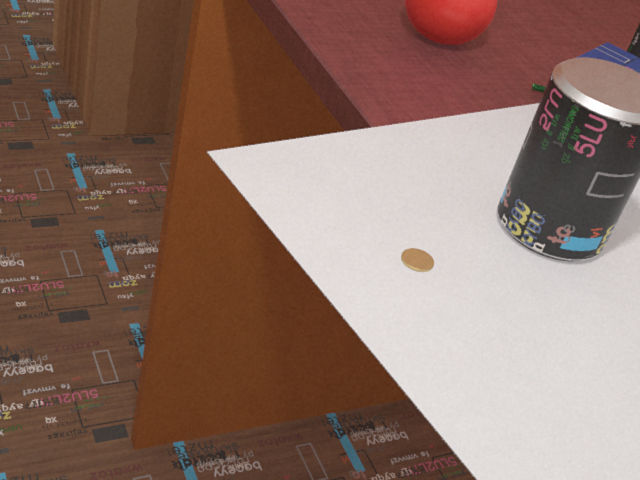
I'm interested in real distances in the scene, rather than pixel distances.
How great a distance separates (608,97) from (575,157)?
0.039 m

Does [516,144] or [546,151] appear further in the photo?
[516,144]

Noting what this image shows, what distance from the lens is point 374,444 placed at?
148.9cm

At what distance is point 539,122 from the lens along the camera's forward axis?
0.569 metres

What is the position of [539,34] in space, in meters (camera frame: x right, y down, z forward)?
(0.209, -0.196, 0.894)

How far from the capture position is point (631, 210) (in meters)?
0.668

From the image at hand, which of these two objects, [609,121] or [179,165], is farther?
[179,165]

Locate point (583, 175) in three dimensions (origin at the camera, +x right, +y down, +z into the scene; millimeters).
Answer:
(156, -38, 556)

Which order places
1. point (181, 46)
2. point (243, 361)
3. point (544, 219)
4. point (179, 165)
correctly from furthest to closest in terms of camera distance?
point (181, 46), point (243, 361), point (179, 165), point (544, 219)

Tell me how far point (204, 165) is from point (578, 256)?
0.593 metres

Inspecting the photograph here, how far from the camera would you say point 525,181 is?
584mm

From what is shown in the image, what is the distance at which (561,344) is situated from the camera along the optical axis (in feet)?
1.744

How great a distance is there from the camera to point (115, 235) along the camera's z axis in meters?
1.757

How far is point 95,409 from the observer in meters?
1.423

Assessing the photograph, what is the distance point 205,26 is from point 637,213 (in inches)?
20.02

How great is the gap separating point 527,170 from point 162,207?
134.9 centimetres

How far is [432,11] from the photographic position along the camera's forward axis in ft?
2.576
